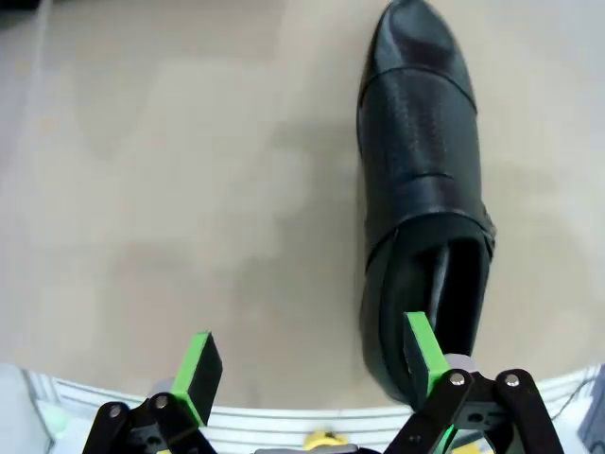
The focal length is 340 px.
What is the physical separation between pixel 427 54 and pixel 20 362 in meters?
0.482

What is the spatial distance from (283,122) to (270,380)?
0.682ft

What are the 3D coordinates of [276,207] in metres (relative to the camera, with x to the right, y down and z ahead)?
(-0.019, -0.018, 0.246)

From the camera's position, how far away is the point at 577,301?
27.3 centimetres

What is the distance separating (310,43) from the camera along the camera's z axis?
22.3 cm

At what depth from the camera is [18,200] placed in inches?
9.30

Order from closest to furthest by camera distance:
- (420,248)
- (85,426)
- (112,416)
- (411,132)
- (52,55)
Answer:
(112,416) → (420,248) → (411,132) → (52,55) → (85,426)

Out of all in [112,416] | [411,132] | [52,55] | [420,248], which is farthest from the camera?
[52,55]

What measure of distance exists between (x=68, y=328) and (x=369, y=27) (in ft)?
1.193

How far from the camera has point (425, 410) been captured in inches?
3.25

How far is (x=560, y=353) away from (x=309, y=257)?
11.79 inches

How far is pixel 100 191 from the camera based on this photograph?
0.784ft

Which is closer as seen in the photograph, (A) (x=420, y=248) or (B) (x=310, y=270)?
(A) (x=420, y=248)

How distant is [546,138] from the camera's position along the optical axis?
240 mm

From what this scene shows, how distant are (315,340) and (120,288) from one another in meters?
0.166

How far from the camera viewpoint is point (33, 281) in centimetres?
25.2

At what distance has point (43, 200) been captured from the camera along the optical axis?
0.238 metres

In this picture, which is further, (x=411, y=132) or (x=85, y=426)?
(x=85, y=426)

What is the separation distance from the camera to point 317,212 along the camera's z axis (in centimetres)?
24.8

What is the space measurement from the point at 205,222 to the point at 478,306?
19.2 cm

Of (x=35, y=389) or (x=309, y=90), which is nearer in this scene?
(x=309, y=90)

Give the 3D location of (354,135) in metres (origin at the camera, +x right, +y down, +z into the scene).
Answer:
(0.036, -0.069, 0.237)

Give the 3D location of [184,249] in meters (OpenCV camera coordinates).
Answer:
(-0.089, 0.012, 0.250)
